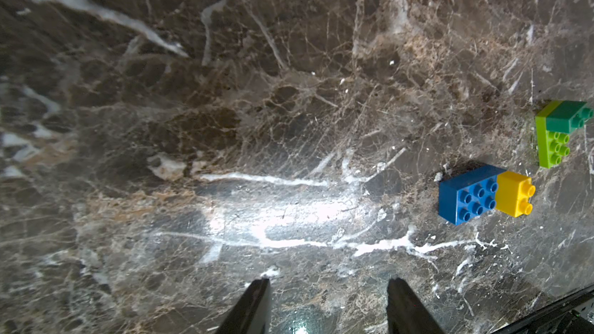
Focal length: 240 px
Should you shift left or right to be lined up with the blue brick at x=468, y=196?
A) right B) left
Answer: A) right
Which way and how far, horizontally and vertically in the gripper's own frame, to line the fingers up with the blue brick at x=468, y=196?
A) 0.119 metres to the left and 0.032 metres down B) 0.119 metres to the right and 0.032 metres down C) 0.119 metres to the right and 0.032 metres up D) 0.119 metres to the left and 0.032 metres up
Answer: B) 0.119 metres to the right and 0.032 metres down
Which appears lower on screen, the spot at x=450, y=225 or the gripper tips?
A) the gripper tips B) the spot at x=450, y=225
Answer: A) the gripper tips
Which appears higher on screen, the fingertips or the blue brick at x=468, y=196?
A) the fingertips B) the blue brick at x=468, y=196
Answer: B) the blue brick at x=468, y=196
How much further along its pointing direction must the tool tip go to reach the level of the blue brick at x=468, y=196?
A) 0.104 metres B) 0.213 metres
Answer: A) 0.104 metres
